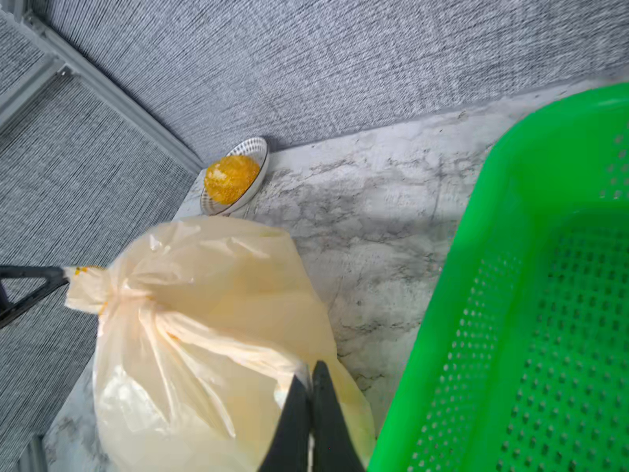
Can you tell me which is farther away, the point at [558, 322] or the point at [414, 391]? point at [558, 322]
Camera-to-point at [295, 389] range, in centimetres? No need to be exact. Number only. 7
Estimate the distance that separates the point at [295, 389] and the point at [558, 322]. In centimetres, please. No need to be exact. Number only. 24
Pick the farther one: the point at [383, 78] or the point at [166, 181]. point at [166, 181]
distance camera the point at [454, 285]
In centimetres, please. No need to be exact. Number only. 17
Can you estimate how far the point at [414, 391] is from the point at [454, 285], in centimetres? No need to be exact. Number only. 7
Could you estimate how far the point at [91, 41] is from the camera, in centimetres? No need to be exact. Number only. 57
